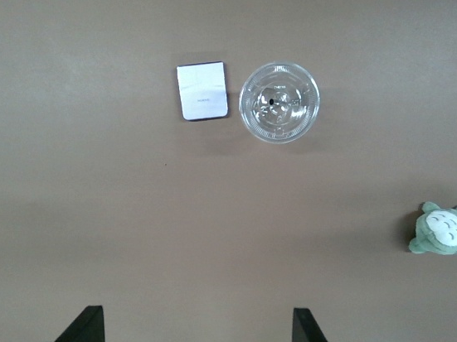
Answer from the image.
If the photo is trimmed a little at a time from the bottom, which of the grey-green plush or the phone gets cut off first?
the grey-green plush
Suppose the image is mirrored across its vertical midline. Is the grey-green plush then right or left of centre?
left
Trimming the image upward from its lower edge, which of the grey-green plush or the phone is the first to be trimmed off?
the grey-green plush
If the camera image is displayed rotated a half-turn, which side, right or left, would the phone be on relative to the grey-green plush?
right
